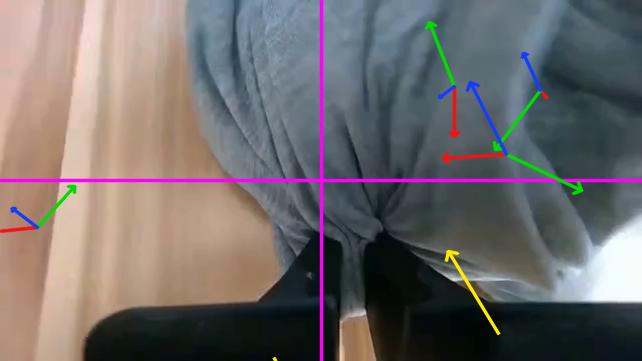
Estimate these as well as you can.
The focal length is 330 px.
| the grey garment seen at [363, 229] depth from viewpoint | 10 centimeters |
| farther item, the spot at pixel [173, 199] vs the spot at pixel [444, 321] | the spot at pixel [173, 199] |
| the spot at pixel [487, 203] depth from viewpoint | 10 centimeters |
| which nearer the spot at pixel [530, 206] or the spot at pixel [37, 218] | the spot at pixel [37, 218] |
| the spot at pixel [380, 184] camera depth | 10 centimeters |
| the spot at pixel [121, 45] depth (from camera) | 10 centimeters |
